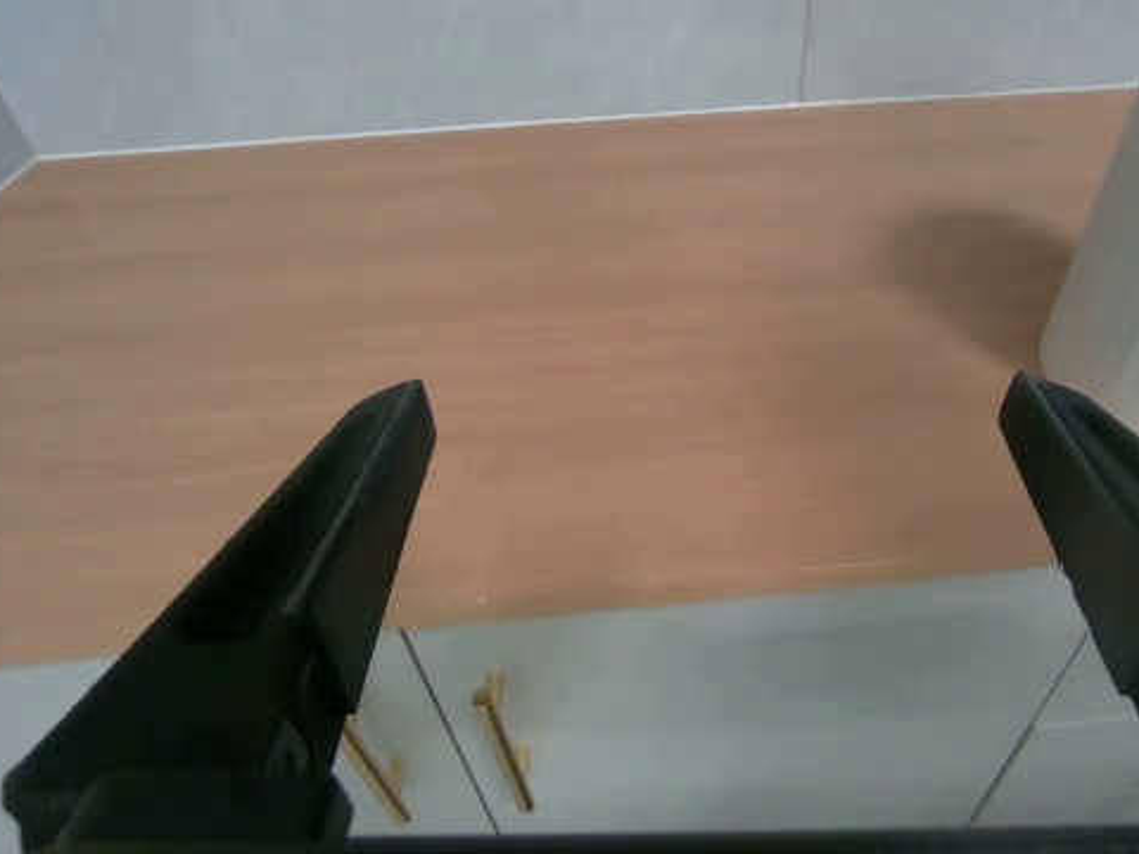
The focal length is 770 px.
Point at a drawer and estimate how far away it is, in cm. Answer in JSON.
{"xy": [800, 712], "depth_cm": 49.9}
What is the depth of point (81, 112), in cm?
74.2
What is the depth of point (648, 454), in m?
0.44
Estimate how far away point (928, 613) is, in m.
0.42
